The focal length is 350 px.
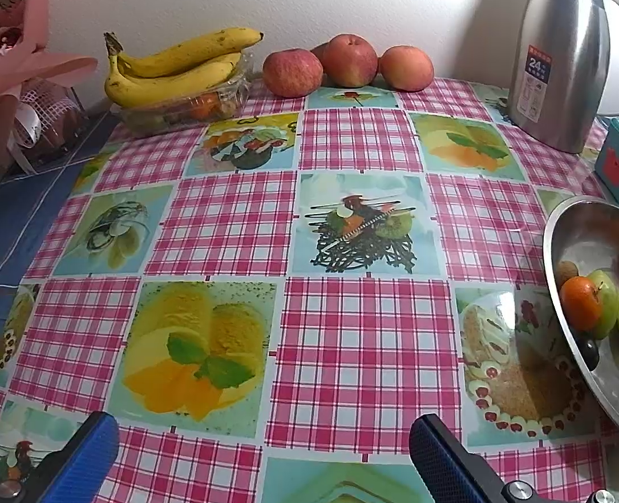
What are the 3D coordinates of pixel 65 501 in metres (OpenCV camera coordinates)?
(-0.058, 0.058, 0.052)

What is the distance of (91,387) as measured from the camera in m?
0.214

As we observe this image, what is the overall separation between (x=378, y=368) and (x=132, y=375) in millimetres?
176

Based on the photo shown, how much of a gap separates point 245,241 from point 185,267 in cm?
5.4

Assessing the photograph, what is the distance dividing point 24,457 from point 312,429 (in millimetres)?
231

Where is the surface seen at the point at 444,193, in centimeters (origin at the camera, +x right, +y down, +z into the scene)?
(12.7, -5.7, 31.3)

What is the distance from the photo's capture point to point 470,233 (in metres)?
0.281

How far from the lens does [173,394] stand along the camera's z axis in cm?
21.1

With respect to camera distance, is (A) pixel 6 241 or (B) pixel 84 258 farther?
(A) pixel 6 241

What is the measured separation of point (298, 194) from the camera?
32.2cm

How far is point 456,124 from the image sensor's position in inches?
15.16

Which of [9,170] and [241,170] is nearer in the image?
[241,170]

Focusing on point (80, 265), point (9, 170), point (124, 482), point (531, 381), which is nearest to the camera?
point (124, 482)

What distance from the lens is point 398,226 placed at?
289mm

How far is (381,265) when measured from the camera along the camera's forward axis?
266mm

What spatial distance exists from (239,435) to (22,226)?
41.1 centimetres

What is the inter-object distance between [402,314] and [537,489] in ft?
0.519

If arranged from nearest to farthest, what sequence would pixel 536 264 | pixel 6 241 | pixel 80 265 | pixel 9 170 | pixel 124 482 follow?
1. pixel 124 482
2. pixel 536 264
3. pixel 80 265
4. pixel 6 241
5. pixel 9 170

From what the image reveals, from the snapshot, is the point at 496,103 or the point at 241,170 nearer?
the point at 241,170

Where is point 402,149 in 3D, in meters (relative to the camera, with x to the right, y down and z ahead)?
(0.099, -0.109, 0.353)

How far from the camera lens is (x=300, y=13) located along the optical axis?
427 millimetres

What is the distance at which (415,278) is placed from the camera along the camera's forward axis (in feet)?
0.841

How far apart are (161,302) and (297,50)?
368mm
